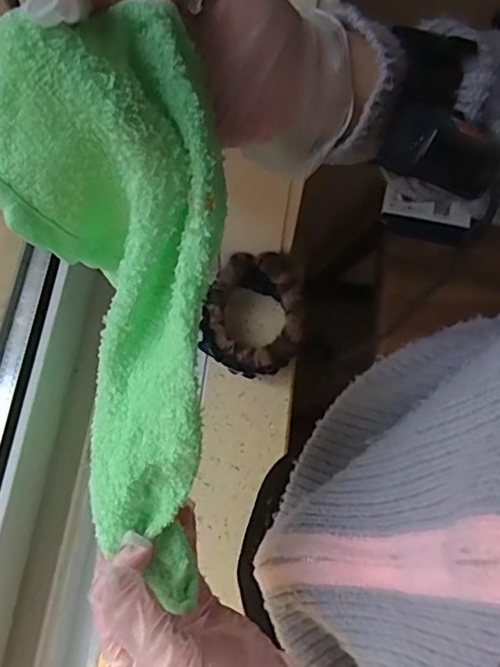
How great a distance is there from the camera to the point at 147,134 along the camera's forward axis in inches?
8.04

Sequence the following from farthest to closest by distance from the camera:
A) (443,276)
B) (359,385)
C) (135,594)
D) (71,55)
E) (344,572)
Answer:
(443,276) > (359,385) > (344,572) > (135,594) > (71,55)

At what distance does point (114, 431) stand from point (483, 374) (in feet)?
0.60

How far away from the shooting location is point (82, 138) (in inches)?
8.32

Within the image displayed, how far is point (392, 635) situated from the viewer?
0.985ft

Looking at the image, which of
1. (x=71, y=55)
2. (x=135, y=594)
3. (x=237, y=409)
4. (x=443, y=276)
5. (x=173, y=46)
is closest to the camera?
(x=71, y=55)

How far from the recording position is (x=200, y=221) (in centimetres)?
22.4

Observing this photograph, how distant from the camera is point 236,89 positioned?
0.25m

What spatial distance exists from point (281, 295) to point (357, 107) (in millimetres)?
502

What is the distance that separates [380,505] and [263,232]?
0.49 meters

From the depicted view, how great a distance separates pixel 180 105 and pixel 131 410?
0.14m

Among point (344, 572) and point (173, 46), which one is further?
point (344, 572)

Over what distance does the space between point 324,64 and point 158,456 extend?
204mm

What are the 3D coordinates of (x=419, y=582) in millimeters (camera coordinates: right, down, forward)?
(88, 129, 303)

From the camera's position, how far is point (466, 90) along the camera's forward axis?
302mm

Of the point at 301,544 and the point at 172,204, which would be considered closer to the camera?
the point at 172,204

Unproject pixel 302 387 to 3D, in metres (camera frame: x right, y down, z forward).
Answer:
(0.132, 0.136, 1.453)

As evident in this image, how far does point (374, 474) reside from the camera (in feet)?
1.12

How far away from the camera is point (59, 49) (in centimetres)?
18.7

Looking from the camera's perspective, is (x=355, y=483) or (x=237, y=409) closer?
(x=355, y=483)

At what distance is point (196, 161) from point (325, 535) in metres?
0.25

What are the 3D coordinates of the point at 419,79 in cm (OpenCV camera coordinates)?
(8.6, -13.0, 28.9)

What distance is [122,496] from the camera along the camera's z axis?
287 mm
